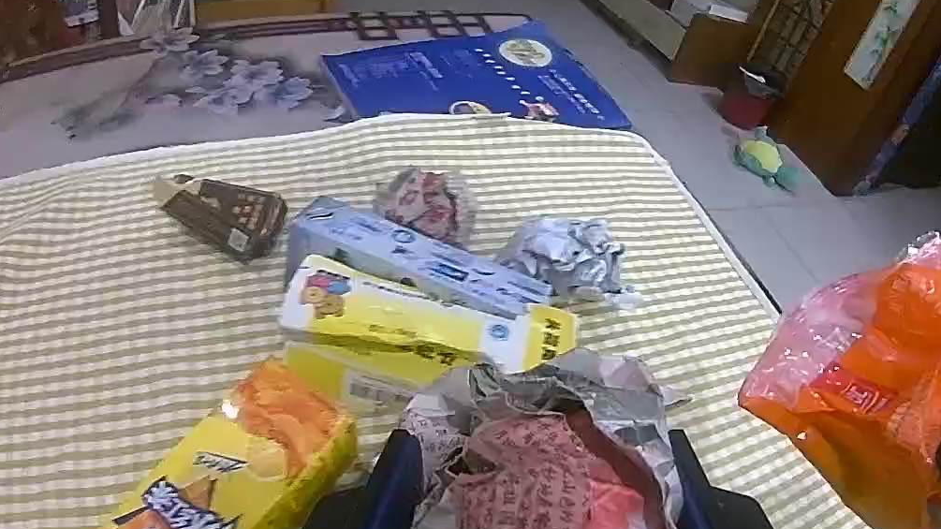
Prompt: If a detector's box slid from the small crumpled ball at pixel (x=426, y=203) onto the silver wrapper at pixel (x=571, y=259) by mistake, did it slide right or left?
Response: right

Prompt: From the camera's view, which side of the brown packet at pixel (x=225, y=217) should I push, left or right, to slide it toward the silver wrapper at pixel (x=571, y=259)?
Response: left

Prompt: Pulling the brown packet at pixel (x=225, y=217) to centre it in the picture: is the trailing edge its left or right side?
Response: left

